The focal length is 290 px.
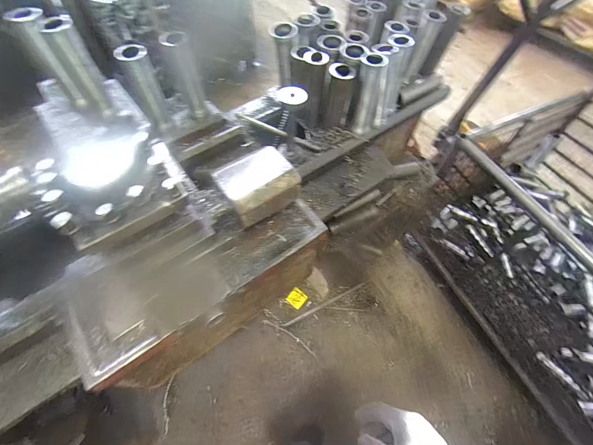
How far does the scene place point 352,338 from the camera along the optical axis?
1.327 metres

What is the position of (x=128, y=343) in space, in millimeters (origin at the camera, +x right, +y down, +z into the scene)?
(-278, 200, 482)

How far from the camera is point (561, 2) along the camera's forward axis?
0.986 metres

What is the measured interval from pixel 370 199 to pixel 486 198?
498 millimetres

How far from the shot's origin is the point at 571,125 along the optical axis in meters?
1.298

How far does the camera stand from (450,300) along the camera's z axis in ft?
4.596

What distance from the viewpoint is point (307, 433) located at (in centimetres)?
116.8

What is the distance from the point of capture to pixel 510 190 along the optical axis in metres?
1.040

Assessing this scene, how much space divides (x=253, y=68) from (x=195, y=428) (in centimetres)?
222.8

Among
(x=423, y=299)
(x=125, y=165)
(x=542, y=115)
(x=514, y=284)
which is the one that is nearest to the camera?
(x=125, y=165)

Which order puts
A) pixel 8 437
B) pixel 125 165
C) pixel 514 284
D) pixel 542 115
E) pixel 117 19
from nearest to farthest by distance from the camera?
pixel 125 165 < pixel 8 437 < pixel 542 115 < pixel 514 284 < pixel 117 19

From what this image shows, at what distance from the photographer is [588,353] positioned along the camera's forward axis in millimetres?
1086

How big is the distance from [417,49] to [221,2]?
1.702 metres

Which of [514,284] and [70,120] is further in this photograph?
[514,284]

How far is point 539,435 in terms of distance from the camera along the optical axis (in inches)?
44.14

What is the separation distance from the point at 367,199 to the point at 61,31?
2.801ft

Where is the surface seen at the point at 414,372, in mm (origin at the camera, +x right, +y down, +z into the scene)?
(511, 651, 1271)

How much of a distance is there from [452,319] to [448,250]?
0.337 meters

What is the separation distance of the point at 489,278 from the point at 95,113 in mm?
1497

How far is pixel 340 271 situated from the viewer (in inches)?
54.33

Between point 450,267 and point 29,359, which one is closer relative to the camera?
point 29,359

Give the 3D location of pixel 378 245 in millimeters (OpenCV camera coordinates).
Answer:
(396, 111, 1408)

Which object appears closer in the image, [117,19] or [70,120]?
[70,120]
